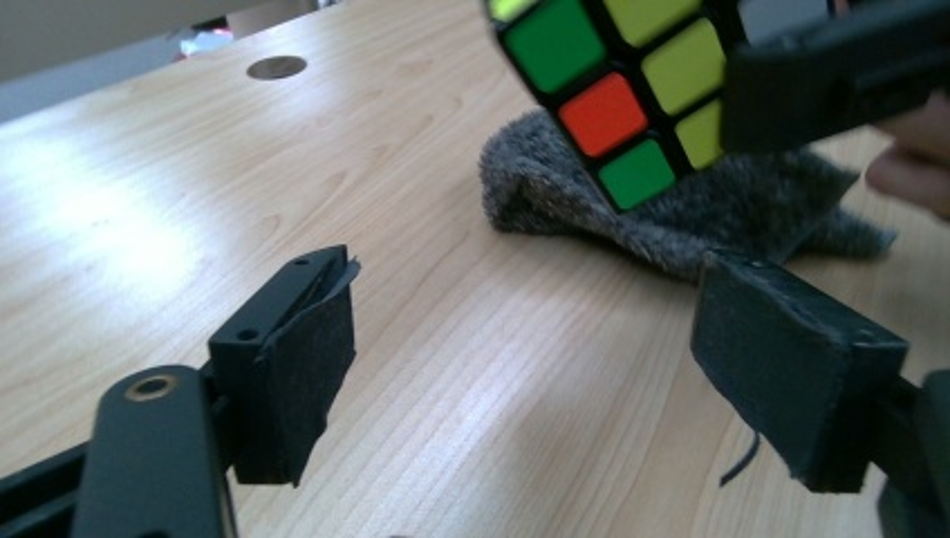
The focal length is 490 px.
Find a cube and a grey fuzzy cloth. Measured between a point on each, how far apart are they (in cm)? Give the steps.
Cube: pixel (610, 95), depth ≈ 9.8 cm
Grey fuzzy cloth: pixel (673, 211), depth ≈ 22.4 cm
Difference in the image plane ≈ 6.6 cm
Depth difference = 22.4 - 9.8 = 12.6 cm
Straight-line distance = √(difference in the image plane² + depth difference²) = √(6.6² + 12.6²) = 14.2 cm
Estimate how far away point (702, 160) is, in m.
0.108
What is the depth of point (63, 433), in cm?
17.5
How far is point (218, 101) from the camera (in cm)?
36.1
